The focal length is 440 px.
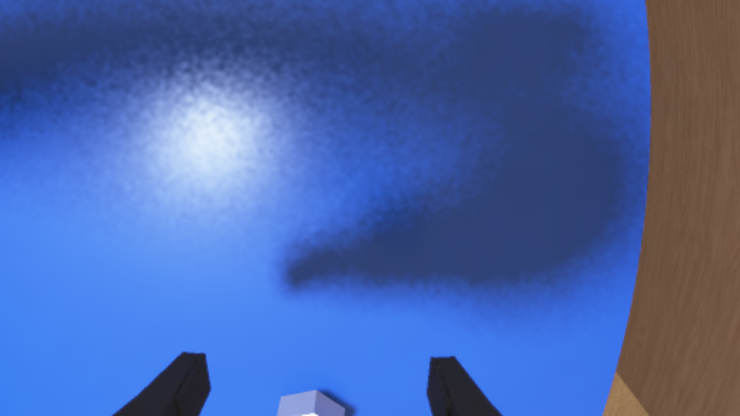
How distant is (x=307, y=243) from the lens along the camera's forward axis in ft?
0.683

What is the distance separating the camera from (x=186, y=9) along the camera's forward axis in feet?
0.563

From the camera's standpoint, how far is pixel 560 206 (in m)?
0.209

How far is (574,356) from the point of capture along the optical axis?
0.239m

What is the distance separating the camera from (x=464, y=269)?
0.710 feet

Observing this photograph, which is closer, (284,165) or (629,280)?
(284,165)

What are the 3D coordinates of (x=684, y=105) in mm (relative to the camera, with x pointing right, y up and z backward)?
(481, 149, -530)

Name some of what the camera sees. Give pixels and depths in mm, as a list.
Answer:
- nut (312, 413): 217 mm

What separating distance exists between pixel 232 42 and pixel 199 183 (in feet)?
0.226

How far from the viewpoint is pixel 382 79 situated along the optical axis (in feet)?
0.612

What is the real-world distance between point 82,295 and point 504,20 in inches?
10.65

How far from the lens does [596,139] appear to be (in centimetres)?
19.9

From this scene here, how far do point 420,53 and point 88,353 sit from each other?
26.2cm

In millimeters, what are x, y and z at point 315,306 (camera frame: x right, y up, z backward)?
(-28, -51, -219)

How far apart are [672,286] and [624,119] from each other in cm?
58.2

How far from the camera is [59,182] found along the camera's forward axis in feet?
0.631
